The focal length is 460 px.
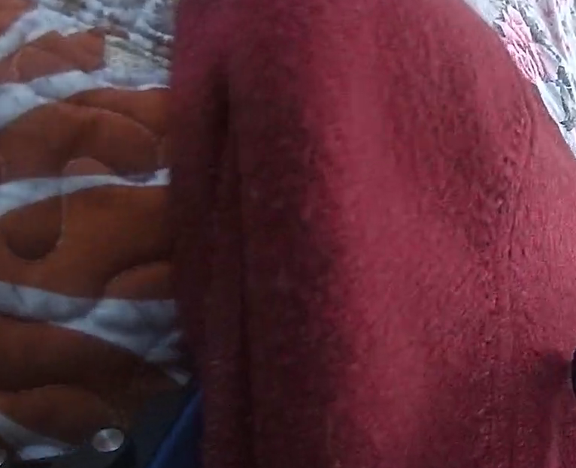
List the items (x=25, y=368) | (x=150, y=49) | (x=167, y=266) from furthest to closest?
(x=150, y=49) > (x=167, y=266) > (x=25, y=368)

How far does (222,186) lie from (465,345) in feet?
0.206

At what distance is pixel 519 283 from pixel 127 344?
0.091m

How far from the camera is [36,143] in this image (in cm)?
8.8

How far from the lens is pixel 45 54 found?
0.095 metres

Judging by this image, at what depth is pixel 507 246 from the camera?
9.9 centimetres

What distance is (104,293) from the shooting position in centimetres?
9.4

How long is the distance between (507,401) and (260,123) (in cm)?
7.9

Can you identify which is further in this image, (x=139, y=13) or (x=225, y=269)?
(x=139, y=13)

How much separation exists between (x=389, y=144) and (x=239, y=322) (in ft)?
0.155

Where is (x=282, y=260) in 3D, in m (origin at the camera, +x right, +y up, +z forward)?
(-0.001, -0.005, 0.083)

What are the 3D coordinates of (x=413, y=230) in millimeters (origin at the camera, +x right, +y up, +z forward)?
(25, 1, 90)

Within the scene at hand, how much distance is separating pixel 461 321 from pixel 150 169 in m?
0.078

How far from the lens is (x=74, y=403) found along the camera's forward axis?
87 mm

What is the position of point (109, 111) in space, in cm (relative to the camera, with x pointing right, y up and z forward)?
(-4.4, 2.8, 10.2)

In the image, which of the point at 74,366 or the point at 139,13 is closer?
the point at 74,366

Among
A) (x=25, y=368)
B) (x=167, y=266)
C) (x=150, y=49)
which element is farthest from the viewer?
(x=150, y=49)

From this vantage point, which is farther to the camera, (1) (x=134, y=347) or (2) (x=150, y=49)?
(2) (x=150, y=49)

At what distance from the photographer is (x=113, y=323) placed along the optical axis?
0.309ft

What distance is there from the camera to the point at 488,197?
0.099 meters

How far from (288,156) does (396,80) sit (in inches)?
1.22

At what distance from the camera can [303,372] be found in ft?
0.261

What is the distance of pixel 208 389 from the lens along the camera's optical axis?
92mm
